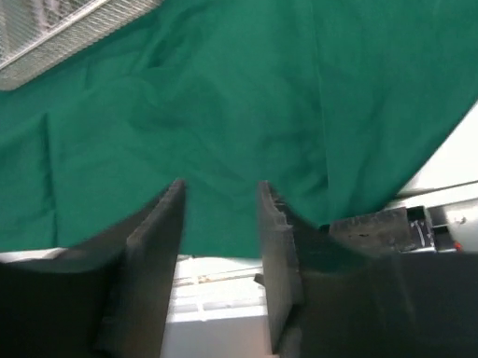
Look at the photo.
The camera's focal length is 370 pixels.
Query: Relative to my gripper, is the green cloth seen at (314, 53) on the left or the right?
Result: right
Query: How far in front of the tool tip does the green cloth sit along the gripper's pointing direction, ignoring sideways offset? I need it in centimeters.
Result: 21.3
